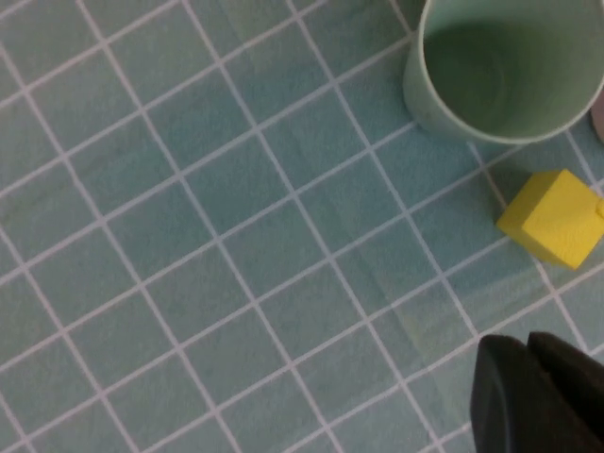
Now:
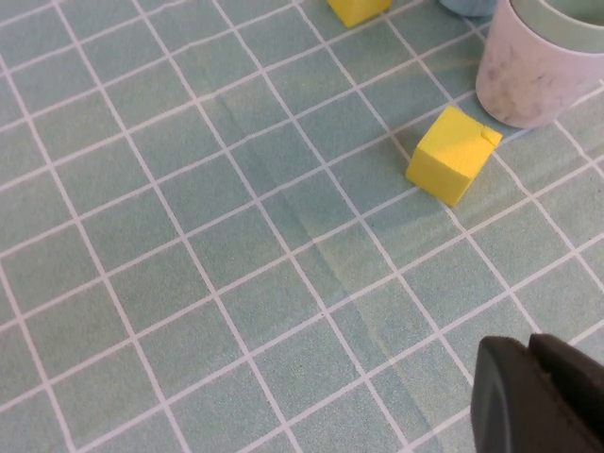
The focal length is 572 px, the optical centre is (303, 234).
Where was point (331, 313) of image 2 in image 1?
[408, 384]
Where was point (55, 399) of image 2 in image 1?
out of view
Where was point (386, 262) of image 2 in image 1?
[467, 327]
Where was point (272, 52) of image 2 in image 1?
[344, 50]
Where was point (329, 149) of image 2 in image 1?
[411, 189]
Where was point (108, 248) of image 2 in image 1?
[178, 316]
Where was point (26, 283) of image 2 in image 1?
[102, 357]
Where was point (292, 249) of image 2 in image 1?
[368, 314]
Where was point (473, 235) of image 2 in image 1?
[561, 295]
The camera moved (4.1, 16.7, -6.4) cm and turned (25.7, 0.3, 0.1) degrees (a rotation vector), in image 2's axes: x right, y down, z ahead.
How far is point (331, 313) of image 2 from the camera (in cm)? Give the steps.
Match in image 1: (408, 384)
Lens distortion: small
Without the rotation = (408, 384) rotated by (-25.7, -0.3, -0.1) degrees = (433, 720)
Disparity in y = 720 - 313 = 407 px
Pixels from centre = 720 - 234 = 486 px
Depth = (focal length * move down - pixels from centre * move ahead) / disparity = (572 * 16.7 - 486 * (-6.4)) / 407 = (9552.4 - (-3110.4)) / 407 = 12662.8 / 407 = 31.1 cm
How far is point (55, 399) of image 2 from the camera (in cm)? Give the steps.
Match in image 1: out of view, so can't triangulate
Depth by eye ~ 28.9 cm
